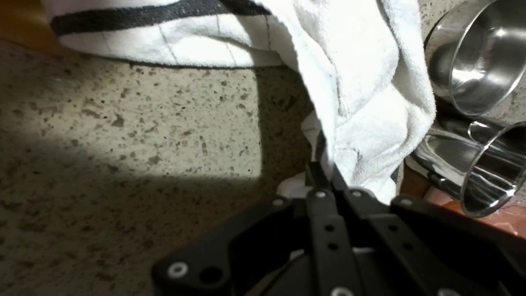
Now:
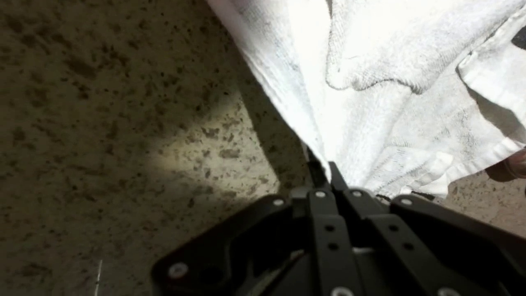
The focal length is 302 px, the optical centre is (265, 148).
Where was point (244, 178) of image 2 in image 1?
[46, 249]
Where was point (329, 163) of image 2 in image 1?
moved
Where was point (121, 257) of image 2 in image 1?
out of view
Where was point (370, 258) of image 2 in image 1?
on the gripper
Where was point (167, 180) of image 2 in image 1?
out of view
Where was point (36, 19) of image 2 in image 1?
out of view
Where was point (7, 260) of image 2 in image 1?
out of view
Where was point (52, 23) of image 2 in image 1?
out of view
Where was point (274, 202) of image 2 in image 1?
on the gripper
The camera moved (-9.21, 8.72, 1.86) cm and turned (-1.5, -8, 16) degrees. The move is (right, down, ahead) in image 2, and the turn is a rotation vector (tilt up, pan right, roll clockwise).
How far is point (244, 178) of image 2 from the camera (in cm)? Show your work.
Match in image 1: (46, 249)
Lens distortion: small
Corrected for the turn = (46, 249) rotated by (1.5, 8, -16) degrees = (137, 279)
Disparity in x = 137 - 244 = -107 px
Pixels from centre = 137 - 265 = -128 px
Depth = (focal length * move right - pixels from centre * move ahead) / disparity = (302 * (-9.21) - (-128) * 1.86) / (-107) = (-2781.42 - (-238.08)) / (-107) = -2543.34 / (-107) = 23.8 cm
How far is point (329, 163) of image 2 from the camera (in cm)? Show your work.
Match in image 1: it moved, so can't triangulate
Depth: about 16.3 cm
